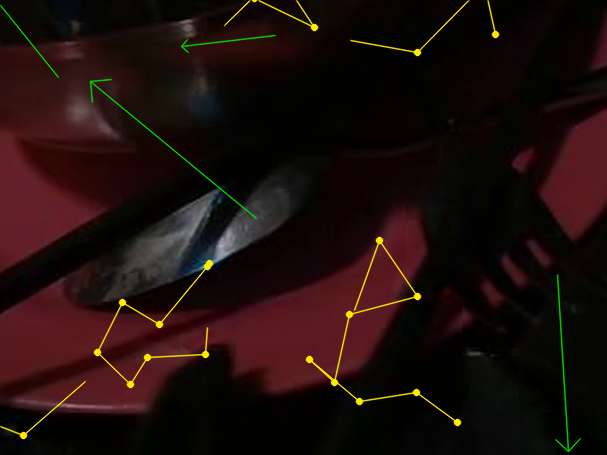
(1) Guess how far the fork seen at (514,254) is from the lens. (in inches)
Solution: 5.1 inches
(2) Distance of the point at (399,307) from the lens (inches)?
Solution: 4.8 inches
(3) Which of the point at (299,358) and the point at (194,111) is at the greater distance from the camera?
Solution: the point at (194,111)
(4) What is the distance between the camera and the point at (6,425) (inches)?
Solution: 5.4 inches
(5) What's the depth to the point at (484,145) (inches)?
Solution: 5.7 inches
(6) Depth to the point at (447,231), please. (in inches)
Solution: 5.0 inches
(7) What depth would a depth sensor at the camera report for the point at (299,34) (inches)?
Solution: 5.5 inches
